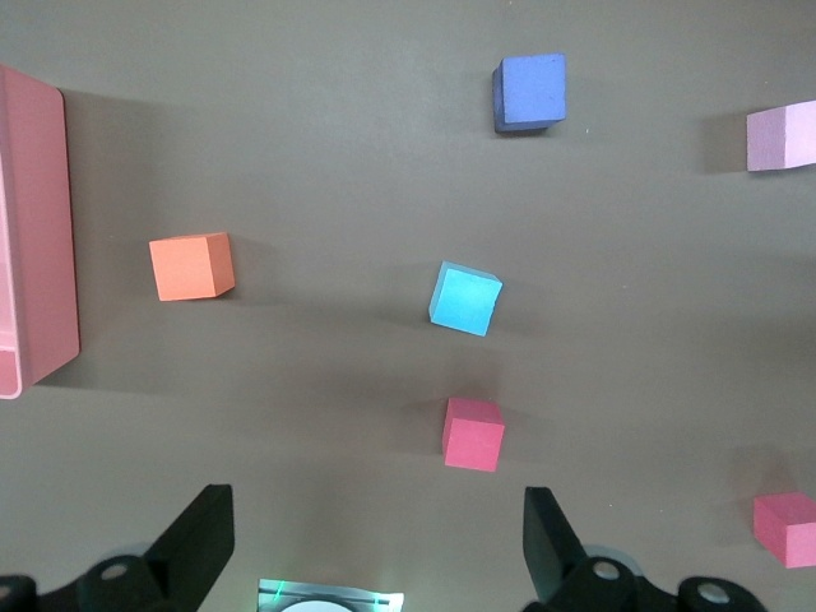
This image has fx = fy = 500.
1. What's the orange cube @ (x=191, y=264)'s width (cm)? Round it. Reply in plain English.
The orange cube @ (x=191, y=264) has a width of 8 centimetres.
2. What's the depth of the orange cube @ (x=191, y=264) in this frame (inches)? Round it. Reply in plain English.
From the viewpoint of this photo, the orange cube @ (x=191, y=264) is 20 inches away.
